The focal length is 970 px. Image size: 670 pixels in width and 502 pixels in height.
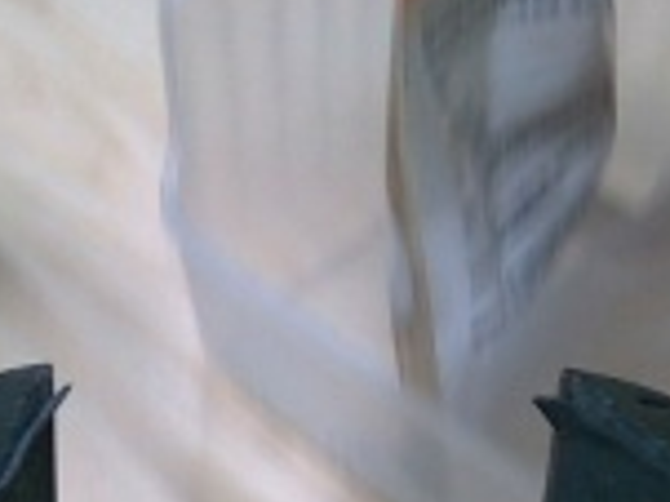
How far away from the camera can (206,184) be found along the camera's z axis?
223 millimetres

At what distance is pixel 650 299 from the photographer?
0.839 ft

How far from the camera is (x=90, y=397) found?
0.749ft

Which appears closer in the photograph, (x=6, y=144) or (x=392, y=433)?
(x=392, y=433)

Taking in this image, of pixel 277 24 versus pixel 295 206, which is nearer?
pixel 277 24

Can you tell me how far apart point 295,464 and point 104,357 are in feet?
0.189

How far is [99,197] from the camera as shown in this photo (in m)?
0.285

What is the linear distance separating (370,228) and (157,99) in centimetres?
9.4

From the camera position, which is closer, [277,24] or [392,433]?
[392,433]

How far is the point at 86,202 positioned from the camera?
0.927 feet

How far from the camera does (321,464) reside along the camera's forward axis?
0.217 metres

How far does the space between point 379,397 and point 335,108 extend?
84 millimetres

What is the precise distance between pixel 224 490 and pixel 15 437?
13.6cm

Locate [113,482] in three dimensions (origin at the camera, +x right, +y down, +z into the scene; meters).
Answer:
(-0.050, 0.052, 0.210)

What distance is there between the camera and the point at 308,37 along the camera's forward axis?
0.227 metres

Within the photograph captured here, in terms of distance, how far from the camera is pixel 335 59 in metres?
0.237

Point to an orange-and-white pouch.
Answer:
(508, 77)

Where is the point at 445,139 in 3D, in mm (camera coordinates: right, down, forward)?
(17, -17, 162)
